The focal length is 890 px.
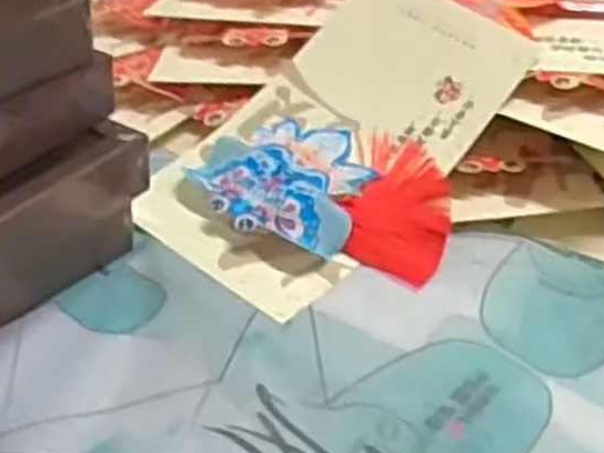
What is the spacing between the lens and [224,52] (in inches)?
31.07

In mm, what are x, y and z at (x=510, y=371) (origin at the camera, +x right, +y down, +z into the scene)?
(131, 91, 558)

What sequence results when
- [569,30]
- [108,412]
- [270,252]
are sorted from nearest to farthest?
[108,412]
[270,252]
[569,30]

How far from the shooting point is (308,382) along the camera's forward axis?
0.540m

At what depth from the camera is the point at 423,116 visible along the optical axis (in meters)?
0.707

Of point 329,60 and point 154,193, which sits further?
point 329,60

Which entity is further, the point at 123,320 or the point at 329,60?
the point at 329,60

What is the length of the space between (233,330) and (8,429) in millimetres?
145

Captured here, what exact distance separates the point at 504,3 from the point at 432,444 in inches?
15.82

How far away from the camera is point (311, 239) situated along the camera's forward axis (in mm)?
637

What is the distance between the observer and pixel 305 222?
640mm

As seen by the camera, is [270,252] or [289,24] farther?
[289,24]

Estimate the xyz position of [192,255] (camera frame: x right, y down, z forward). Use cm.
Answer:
(-7.7, 2.0, 62.9)

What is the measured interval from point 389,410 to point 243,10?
0.452 meters

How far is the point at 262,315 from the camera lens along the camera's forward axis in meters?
0.586

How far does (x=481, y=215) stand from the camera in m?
0.681

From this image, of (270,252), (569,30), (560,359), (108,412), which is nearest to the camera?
(108,412)

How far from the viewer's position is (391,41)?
740mm

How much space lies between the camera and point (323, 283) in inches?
24.34

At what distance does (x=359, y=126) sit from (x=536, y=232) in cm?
16.4

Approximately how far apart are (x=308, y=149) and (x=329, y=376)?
20.9 cm

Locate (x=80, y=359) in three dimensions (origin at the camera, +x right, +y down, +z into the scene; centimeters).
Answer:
(-13.4, 8.0, 54.7)

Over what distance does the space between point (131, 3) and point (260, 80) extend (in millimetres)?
193
